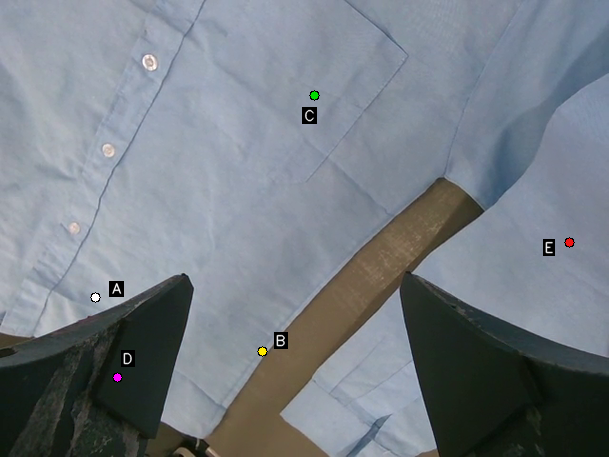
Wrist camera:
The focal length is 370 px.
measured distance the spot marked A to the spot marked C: 291 millimetres
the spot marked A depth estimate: 372 millimetres
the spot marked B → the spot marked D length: 262 millimetres
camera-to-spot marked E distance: 256 millimetres
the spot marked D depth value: 90 millimetres
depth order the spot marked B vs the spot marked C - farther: the spot marked B
